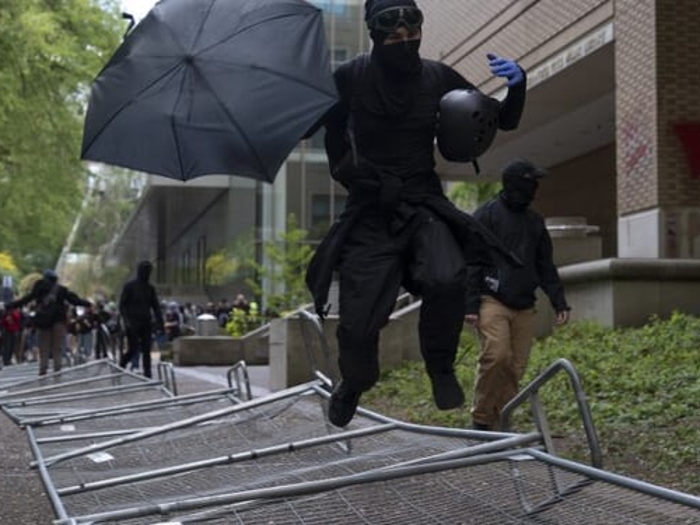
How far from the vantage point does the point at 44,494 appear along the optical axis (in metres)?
7.42

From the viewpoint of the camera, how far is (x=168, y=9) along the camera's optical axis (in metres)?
6.08

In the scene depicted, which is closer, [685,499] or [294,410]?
[685,499]

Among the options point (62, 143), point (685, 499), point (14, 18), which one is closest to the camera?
point (685, 499)

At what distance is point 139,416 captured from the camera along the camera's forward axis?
11175mm

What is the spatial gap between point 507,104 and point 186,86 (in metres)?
1.59

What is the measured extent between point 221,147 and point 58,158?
77.0 ft

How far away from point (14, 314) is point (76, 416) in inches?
856

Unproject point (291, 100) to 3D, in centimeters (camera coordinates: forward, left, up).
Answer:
(558, 27, 76)

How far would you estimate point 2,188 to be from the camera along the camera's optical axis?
33.4 metres

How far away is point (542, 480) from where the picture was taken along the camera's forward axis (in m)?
5.55

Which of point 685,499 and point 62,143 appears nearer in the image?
point 685,499

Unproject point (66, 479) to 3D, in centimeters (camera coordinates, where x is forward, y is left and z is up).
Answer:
(730, 173, -133)

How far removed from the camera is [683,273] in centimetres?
1399

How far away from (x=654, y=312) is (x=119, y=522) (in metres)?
9.84

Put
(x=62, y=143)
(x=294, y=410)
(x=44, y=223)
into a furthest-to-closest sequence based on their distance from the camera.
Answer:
(x=44, y=223), (x=62, y=143), (x=294, y=410)

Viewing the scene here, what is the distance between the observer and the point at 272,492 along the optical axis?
4.78 metres

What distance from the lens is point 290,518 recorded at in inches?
208

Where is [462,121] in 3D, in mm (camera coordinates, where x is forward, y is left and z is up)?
(5396, -508, 638)

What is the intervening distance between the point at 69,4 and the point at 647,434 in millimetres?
24585

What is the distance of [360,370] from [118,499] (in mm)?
1796

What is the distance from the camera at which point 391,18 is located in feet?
17.5

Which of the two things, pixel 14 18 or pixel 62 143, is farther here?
pixel 62 143
